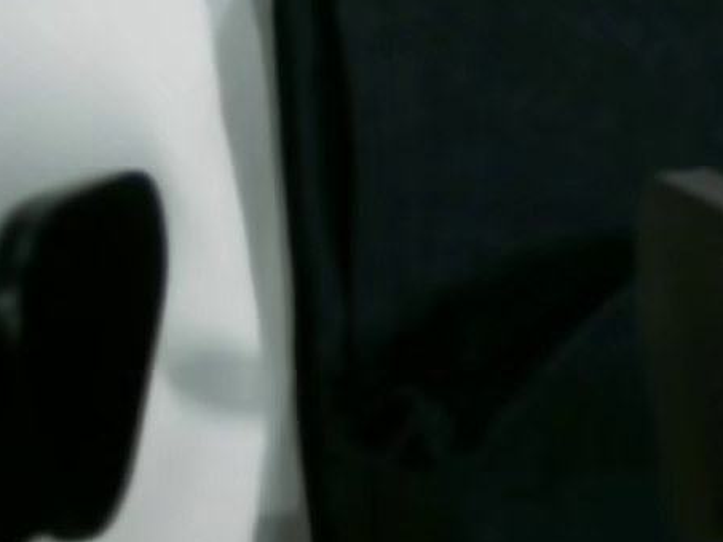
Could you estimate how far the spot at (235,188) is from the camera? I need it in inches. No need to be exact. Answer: 8 in.
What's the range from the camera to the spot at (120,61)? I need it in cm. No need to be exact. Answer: 20 cm.
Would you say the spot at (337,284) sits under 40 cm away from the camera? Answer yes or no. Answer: Yes.
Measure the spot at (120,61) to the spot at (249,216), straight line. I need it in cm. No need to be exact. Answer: 5 cm.
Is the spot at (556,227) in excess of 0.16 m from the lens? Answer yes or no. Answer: Yes.
